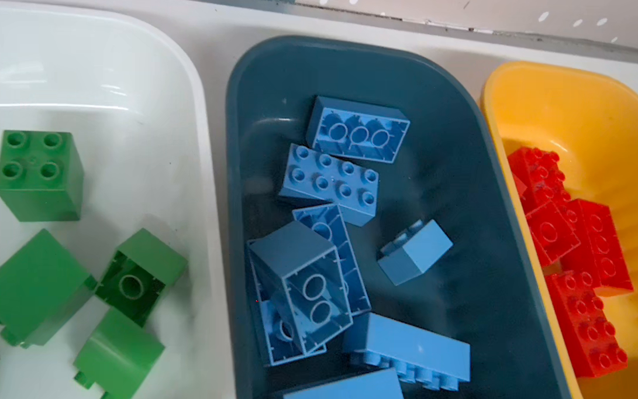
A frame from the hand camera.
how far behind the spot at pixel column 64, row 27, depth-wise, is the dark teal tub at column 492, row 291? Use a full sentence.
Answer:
In this image, the dark teal tub at column 492, row 291 is behind the spot at pixel column 64, row 27 by roughly 2.1 in.
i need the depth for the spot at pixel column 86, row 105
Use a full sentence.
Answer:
The spot at pixel column 86, row 105 lies at roughly 9.0 in from the camera.
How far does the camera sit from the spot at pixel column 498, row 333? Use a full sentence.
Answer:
The distance between the lens and the spot at pixel column 498, row 333 is 9.4 in.
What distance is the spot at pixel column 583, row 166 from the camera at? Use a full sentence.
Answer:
Relative to the camera, the spot at pixel column 583, row 166 sits at a depth of 14.8 in.
